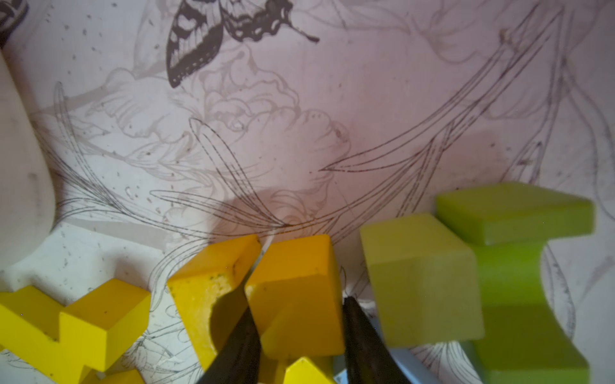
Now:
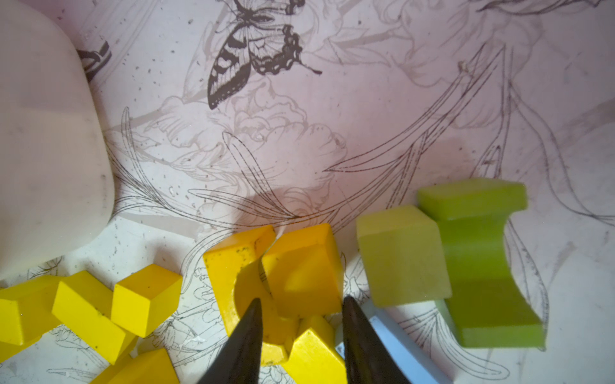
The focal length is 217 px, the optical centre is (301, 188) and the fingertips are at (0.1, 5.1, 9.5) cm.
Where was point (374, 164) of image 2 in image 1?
[384, 162]
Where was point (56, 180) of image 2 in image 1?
out of view
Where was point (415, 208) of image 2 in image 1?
[433, 219]
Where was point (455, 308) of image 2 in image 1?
[483, 346]
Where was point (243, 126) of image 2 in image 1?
[216, 111]
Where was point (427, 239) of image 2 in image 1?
[459, 271]
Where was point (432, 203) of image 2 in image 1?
[459, 217]
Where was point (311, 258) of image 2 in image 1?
[308, 290]
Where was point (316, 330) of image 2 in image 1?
[312, 358]
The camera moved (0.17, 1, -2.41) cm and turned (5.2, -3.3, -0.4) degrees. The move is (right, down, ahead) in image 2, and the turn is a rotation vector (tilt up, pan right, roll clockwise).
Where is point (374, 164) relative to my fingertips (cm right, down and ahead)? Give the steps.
Match in image 1: (384, 162)
Lens distortion: small
Corrected for the turn = (384, 162) rotated by (-5.2, 3.3, 0.4) degrees = (398, 182)
Disparity in x = 398 − 374 = 24 px
Pixels from centre = 398 − 301 = 97 px
Depth = (focal length × move right − pixels from centre × move ahead) / disparity = (217 × 0.17 − 97 × (-2.41)) / 24 = (36.89 − (-233.77)) / 24 = 270.66 / 24 = 11.3 cm
Right of the camera = (x − centre x) × depth / focal length = (374 − 301) × 11.3 / 217 = 3.8 cm
Down from the camera = (y − centre y) × depth / focal length = (164 − 188) × 11.3 / 217 = -1.2 cm
From the fingertips = (right, down, depth) − fingertips = (3.8, -1.2, 11.3) − (0.1, 5.1, 9.5) = (3.7, -6.3, 1.8) cm
Between the fingers? no
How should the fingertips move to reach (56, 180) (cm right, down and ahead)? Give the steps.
Match in image 1: out of view, so can't triangulate
Depth ≈ 10.8 cm
Right of the camera = (x − centre x) × depth / focal length = (56 − 301) × 10.8 / 217 = -12.2 cm
Down from the camera = (y − centre y) × depth / focal length = (180 − 188) × 10.8 / 217 = -0.4 cm
From the fingertips = (right, down, depth) − fingertips = (-12.2, -0.4, 10.8) − (0.1, 5.1, 9.5) = (-12.3, -5.5, 1.3) cm
Between the fingers? no
